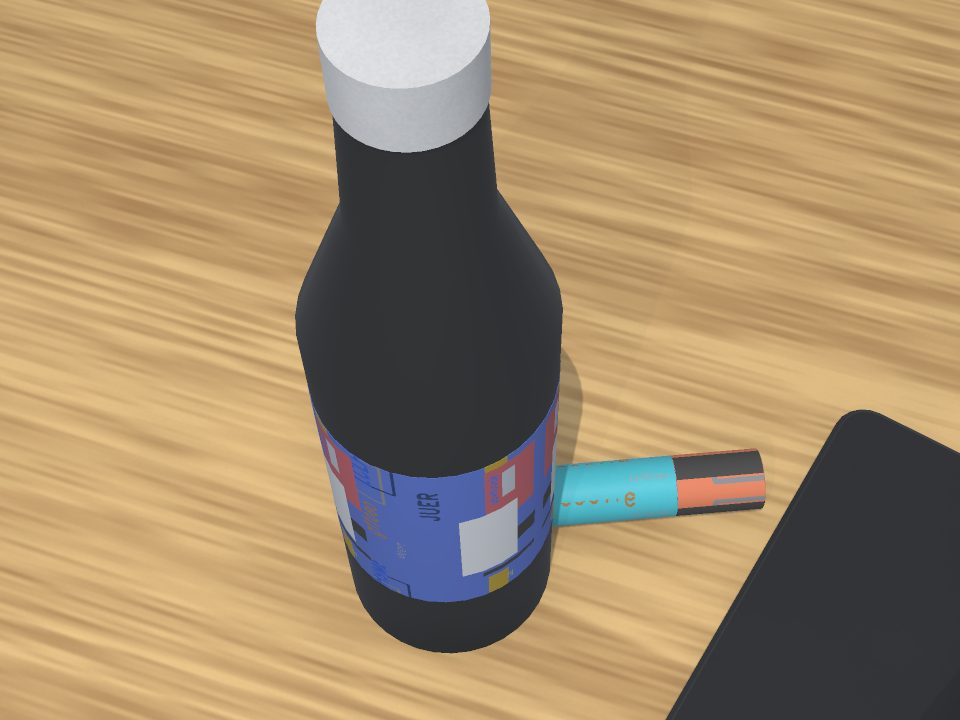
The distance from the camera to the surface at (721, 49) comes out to 0.563 m.
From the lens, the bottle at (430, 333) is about 0.312 m away.
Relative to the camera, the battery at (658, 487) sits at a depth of 0.454 m.
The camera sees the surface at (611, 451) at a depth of 0.480 m.
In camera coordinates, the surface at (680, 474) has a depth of 0.455 m.
